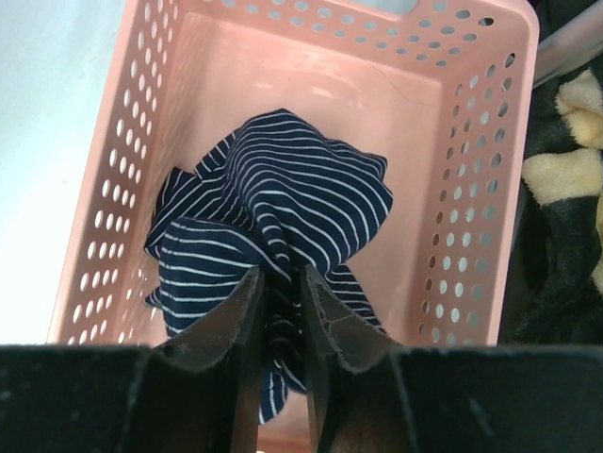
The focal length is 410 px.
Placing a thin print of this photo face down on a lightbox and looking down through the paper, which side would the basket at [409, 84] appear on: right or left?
Left.
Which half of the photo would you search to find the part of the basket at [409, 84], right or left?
Right.
